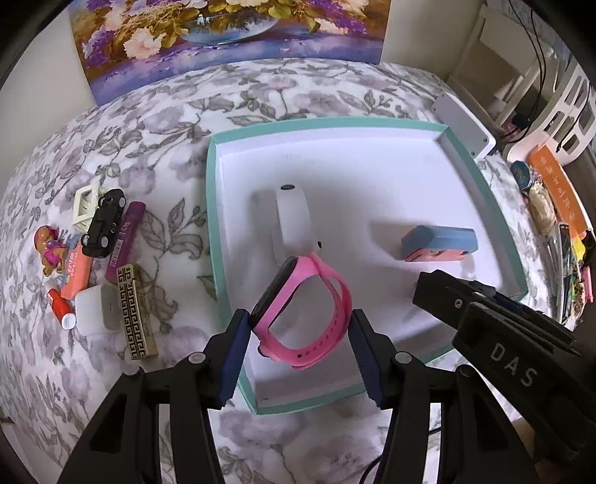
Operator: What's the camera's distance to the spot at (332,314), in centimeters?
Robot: 16.6
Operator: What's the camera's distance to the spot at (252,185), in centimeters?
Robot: 19.8
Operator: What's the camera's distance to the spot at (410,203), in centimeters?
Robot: 20.2
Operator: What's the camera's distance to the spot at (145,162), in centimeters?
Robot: 20.8
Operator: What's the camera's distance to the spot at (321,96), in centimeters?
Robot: 25.3
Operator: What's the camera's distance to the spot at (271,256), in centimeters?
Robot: 17.8
